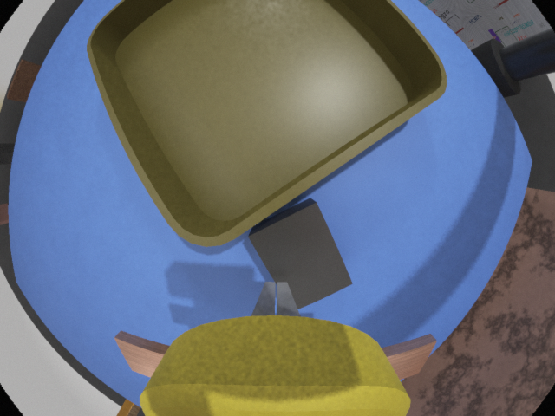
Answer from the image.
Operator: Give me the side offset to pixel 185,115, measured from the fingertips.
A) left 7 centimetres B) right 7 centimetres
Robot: A)
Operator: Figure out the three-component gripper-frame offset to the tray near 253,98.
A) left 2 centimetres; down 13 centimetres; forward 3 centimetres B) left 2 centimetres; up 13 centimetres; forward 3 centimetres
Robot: B)
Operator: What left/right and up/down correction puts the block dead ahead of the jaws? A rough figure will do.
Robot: right 2 centimetres; up 2 centimetres
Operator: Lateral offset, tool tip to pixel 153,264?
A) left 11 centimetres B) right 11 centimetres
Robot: A)
